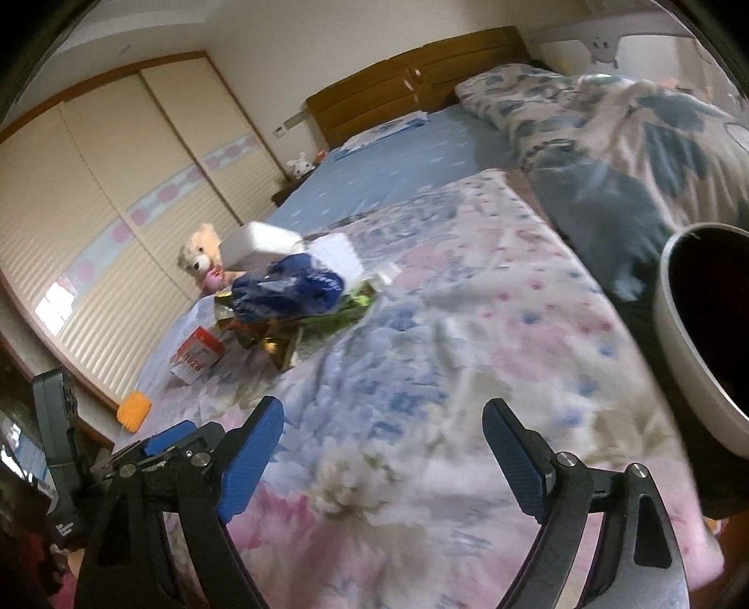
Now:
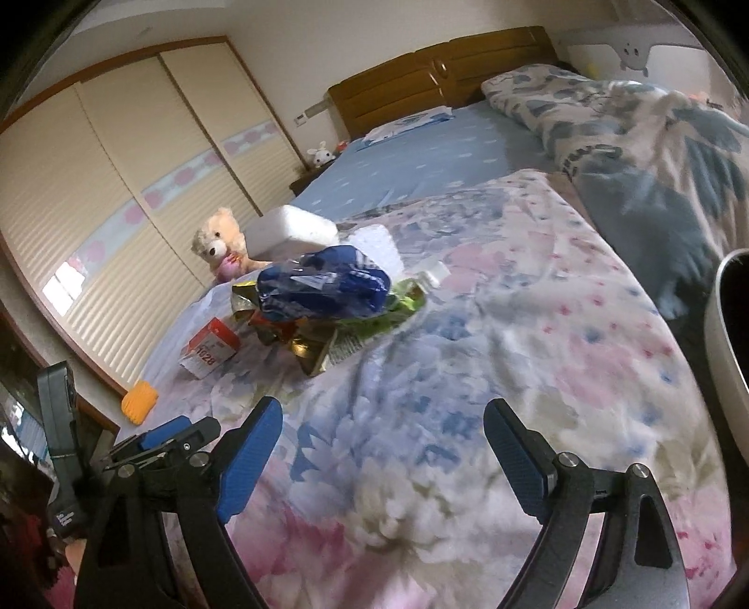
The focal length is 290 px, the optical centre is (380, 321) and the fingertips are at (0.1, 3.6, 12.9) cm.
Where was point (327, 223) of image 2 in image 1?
[292, 235]
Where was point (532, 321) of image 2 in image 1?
[473, 309]
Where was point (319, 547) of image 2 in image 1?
[287, 518]
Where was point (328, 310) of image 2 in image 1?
[290, 310]
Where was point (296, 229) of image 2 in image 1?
[261, 242]
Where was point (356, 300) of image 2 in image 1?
[312, 300]
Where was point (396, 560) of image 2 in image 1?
[349, 524]
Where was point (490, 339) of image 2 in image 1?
[434, 328]
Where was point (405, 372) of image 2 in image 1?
[360, 361]
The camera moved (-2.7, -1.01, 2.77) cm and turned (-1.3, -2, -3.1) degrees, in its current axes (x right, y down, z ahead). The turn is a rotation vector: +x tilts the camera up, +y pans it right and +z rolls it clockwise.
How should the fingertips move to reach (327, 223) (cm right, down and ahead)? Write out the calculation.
In image 1: (292, 235)
Lens distortion: too large to triangulate
Estimated depth ~ 24.2 cm
Right of the camera ~ -4.7 cm
Down from the camera ~ -8.6 cm
From the fingertips = (right, down, depth) - fingertips = (-4.7, -8.6, 24.2) - (0.1, 3.6, 12.9) = (-4.8, -12.2, 11.3) cm
Between the fingers? no
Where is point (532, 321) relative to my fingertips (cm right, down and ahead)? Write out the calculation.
In image 1: (473, 309)
Lens distortion: too large to triangulate
Estimated depth ~ 17.9 cm
Right of the camera ~ 10.4 cm
Down from the camera ~ 0.0 cm
From the fingertips = (right, down, depth) - fingertips = (10.4, 0.0, 17.9) - (0.1, 3.6, 12.9) = (10.3, -3.6, 5.0) cm
Between the fingers? no
